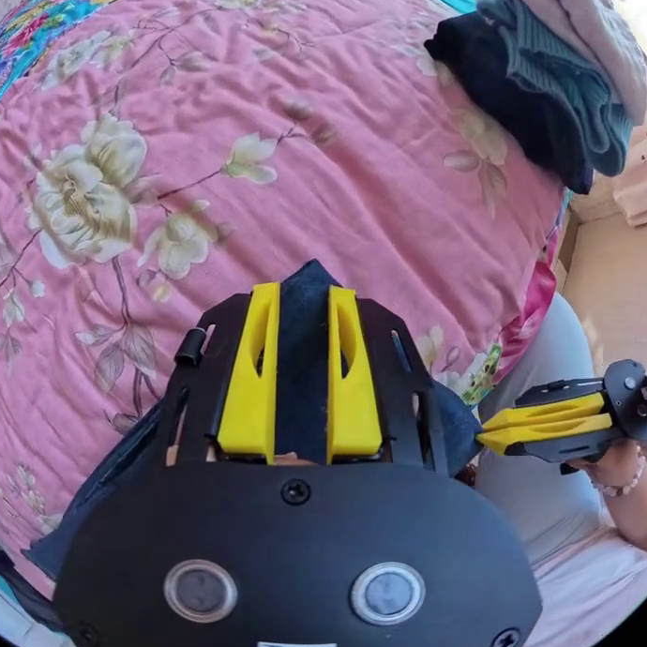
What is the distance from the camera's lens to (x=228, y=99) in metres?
0.199

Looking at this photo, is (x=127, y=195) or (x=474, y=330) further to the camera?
(x=474, y=330)

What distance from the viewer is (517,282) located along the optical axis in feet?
0.875

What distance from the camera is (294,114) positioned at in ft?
0.689

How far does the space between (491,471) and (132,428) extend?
0.459m

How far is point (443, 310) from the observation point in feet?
0.790

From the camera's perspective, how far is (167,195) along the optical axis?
0.194 m

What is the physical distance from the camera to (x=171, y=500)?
46mm

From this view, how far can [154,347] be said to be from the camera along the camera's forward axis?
0.199 metres

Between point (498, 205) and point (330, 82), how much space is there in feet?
0.805

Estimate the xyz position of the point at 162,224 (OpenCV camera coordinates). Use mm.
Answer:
(-142, -84, 195)

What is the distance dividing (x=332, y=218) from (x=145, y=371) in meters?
0.213

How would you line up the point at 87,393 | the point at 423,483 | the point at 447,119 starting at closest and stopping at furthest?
the point at 423,483 → the point at 87,393 → the point at 447,119

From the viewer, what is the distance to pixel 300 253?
0.696 feet

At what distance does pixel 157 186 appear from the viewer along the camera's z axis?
0.192 m

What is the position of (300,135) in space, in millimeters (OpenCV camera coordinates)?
(-20, -178, 210)

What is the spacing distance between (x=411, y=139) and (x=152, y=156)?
0.274m

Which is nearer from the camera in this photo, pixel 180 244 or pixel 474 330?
pixel 180 244

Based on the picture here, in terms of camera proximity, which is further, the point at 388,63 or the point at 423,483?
the point at 388,63

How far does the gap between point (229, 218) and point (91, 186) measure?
170 millimetres

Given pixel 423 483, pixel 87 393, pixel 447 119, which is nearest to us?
pixel 423 483

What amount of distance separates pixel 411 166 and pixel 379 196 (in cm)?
5.7

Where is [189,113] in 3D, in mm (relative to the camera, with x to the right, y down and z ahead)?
(-138, -211, 193)
